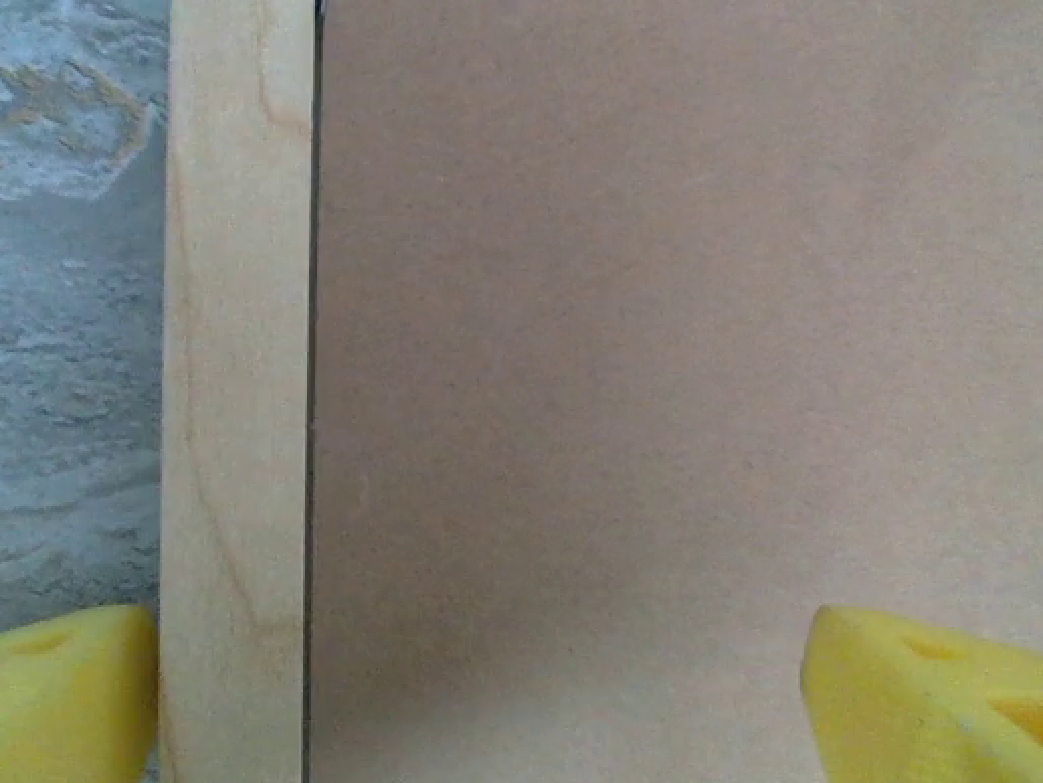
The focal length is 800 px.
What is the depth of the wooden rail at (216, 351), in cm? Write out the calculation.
Physical size ~ 1.5 cm
Opposite edges: (165, 350), (308, 353)
Size in pixels = sqrt((308 - 165)**2 + (353 - 350)**2) = 143 px
Distance from the camera = focal length * physical size / size in pixels = 800 * 1.5 / 143 = 8.4 cm
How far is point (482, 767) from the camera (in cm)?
11.5
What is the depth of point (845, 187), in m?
0.138
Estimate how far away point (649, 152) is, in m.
0.123
